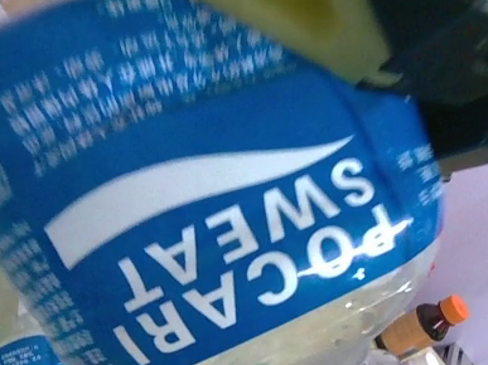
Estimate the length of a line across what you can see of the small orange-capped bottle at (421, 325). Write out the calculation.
Physical size ≈ 3.9 cm
Opposite edges: (413, 309), (430, 343)
Size in pixels = √((430 - 413)² + (343 - 309)²) = 38 px
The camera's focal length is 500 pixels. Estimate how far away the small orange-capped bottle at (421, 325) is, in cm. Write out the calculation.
Distance from the camera = focal length × physical size / size in pixels = 500 × 3.9 / 38 = 51.3 cm
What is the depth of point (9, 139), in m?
0.055
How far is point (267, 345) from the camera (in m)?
0.060
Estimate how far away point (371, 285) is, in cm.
6.2
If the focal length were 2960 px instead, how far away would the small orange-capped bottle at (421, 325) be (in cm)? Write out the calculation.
Distance from the camera = focal length × physical size / size in pixels = 2960 × 3.9 / 38 = 303.8 cm
